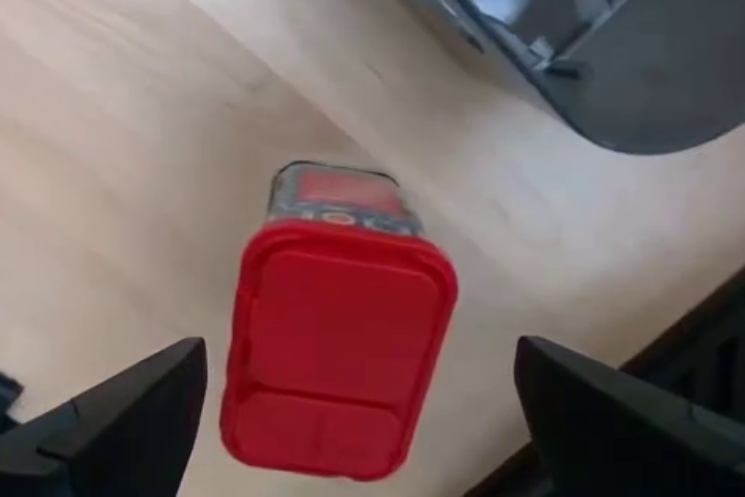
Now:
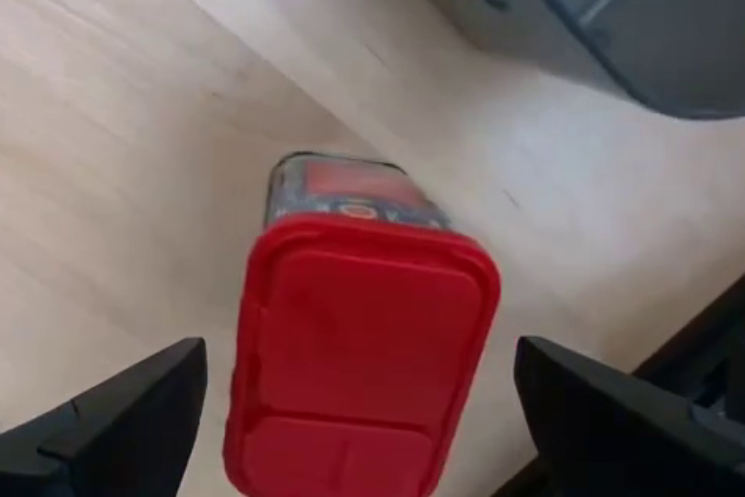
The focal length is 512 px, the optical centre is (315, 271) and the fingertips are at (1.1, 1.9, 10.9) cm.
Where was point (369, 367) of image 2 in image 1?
[345, 352]
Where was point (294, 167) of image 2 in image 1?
[291, 176]
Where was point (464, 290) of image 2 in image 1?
[424, 288]
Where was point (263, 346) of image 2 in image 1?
[253, 332]
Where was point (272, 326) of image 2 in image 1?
[261, 314]
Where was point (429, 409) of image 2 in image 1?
[397, 390]
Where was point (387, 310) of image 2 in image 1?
[360, 303]
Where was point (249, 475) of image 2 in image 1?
[241, 442]
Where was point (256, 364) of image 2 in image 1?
[248, 346]
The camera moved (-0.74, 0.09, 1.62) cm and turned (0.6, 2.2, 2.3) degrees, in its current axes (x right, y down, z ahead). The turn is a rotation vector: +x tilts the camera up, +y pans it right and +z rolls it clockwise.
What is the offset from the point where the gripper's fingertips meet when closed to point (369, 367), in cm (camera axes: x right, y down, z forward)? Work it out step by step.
Same point in image 1: (345, 352)
Lens distortion: small
With the camera's turn undone = (345, 352) rotated by (-0.6, -2.2, -2.3) degrees = (329, 356)
Shift in x = 329 - 369 = -40 px
Pixels from centre = 329 - 315 = 14 px
Depth = (focal length * move right - pixels from centre * move ahead) / shift = (512 * (-0.74) - 14 * 1.62) / (-40) = (-378.88 - 22.68) / (-40) = -401.56 / (-40) = 10.0 cm
Right of the camera = (x - centre x) * depth / focal length = (369 - 315) * 10.0 / 512 = 1.1 cm
Down from the camera = (y - centre y) * depth / focal length = (367 - 271) * 10.0 / 512 = 1.9 cm
Offset = (right, down, depth) - fingertips = (1.1, 1.9, 10.0) - (1.1, 1.9, 10.9) = (0.0, 0.0, -0.9) cm
Would the fingertips close on that exact spot? yes
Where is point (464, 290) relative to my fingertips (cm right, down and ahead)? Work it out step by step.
Same point in image 1: (424, 288)
Lens distortion: small
With the camera's turn undone = (424, 288) rotated by (-0.6, -2.2, -2.3) degrees = (404, 289)
Shift in x = 404 - 464 = -60 px
Pixels from centre = 404 - 315 = 89 px
Depth = (focal length * move right - pixels from centre * move ahead) / shift = (512 * (-0.74) - 89 * 1.62) / (-60) = (-378.88 - 144.18) / (-60) = -523.06 / (-60) = 8.7 cm
Right of the camera = (x - centre x) * depth / focal length = (464 - 315) * 8.7 / 512 = 2.5 cm
Down from the camera = (y - centre y) * depth / focal length = (290 - 271) * 8.7 / 512 = 0.3 cm
Offset = (right, down, depth) - fingertips = (2.5, 0.3, 8.7) - (1.1, 1.9, 10.9) = (1.4, -1.6, -2.2) cm
Would the fingertips close on that exact spot? no
